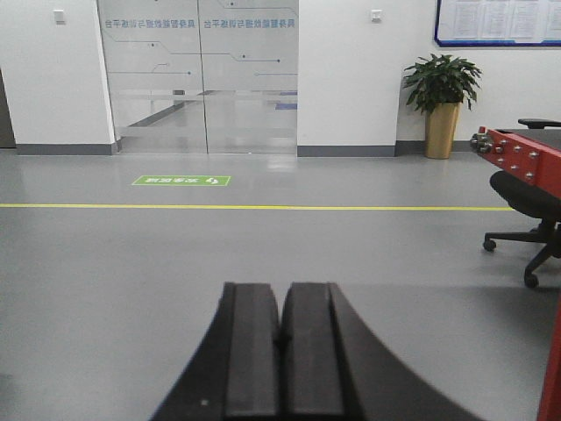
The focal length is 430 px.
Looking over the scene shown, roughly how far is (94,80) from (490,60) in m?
3.775

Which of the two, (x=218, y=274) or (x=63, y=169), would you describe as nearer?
(x=218, y=274)

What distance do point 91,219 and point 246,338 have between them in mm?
2869

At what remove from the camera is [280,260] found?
2.170 metres

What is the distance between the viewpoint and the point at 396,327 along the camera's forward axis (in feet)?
5.433

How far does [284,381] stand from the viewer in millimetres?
87

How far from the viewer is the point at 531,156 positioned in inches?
45.13

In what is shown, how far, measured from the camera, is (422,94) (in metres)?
4.019

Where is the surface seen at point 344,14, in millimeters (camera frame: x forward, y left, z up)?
(3906, -556, 1646)

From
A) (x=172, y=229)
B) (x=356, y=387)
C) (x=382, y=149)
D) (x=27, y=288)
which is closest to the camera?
(x=356, y=387)

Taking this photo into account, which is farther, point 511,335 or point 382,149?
point 382,149

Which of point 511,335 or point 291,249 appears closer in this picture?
point 511,335

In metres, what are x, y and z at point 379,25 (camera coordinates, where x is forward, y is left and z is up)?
(3.931, -0.876, 1.553)

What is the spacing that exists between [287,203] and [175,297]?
50.36 inches

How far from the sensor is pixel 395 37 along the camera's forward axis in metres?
3.958

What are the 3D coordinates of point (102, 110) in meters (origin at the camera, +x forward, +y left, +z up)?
(4.188, 1.736, 0.836)

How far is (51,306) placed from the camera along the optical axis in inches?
70.84

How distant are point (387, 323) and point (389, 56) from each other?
299.2cm

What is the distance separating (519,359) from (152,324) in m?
1.322

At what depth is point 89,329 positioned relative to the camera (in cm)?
165.2

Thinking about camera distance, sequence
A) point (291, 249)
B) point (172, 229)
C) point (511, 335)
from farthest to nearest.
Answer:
1. point (172, 229)
2. point (291, 249)
3. point (511, 335)

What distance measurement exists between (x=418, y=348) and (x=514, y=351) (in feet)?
1.087

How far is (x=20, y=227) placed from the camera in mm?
2595
